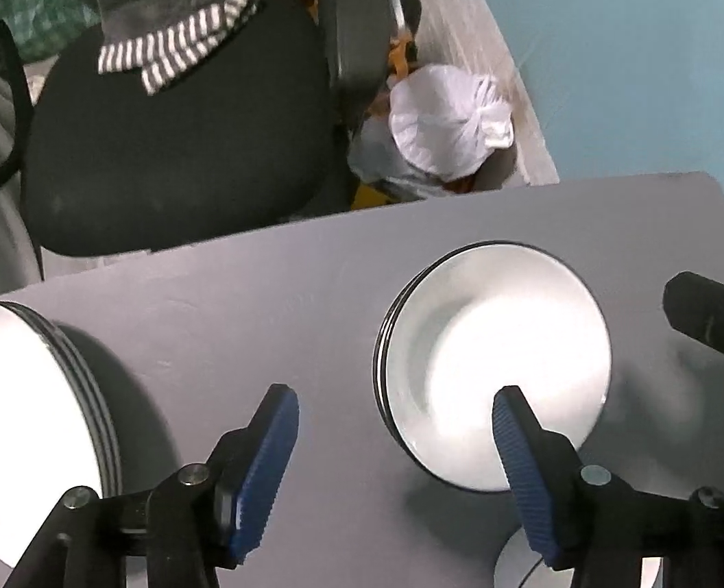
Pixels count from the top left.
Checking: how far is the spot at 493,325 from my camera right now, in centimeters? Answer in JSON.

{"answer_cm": 22.8}

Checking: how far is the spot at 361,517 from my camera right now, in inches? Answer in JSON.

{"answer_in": 8.9}

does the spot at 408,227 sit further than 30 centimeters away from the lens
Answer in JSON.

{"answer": false}

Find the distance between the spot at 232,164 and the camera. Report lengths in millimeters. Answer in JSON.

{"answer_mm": 464}

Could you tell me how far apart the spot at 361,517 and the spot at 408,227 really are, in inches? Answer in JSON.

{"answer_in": 6.9}

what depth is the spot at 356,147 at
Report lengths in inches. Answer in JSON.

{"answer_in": 27.5}

